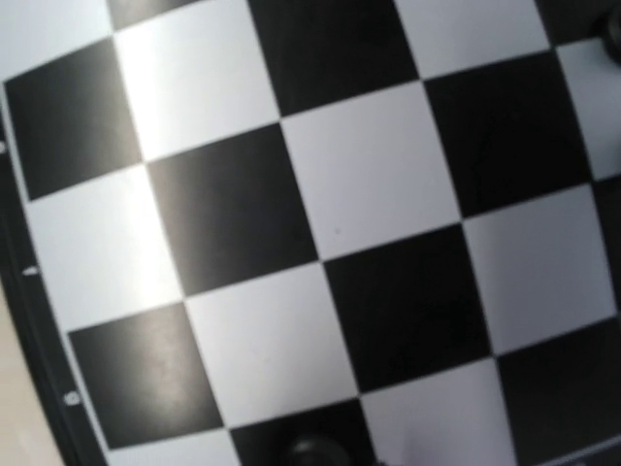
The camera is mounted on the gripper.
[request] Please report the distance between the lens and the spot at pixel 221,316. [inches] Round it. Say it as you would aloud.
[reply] four inches
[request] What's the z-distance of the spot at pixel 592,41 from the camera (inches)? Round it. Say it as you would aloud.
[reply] four inches
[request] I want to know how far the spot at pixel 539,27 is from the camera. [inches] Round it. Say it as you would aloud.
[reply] four inches
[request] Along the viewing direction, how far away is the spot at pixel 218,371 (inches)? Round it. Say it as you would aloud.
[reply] four inches
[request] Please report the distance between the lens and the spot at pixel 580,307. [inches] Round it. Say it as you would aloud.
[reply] four inches
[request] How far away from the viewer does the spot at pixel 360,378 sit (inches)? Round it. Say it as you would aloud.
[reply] four inches
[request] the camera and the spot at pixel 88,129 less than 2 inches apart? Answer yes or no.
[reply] no
